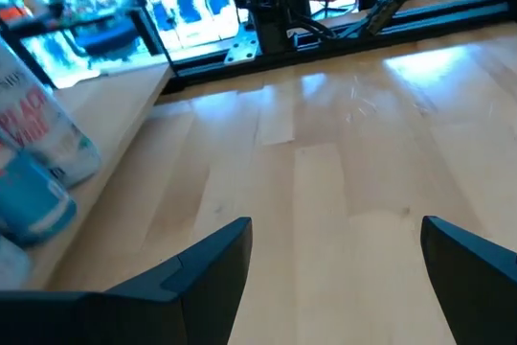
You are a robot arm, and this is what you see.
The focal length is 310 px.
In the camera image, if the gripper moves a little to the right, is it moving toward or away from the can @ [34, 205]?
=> Away from
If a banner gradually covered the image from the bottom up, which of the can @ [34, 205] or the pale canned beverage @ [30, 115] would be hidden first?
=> The can
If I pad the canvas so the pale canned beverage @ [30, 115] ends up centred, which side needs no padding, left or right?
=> Right
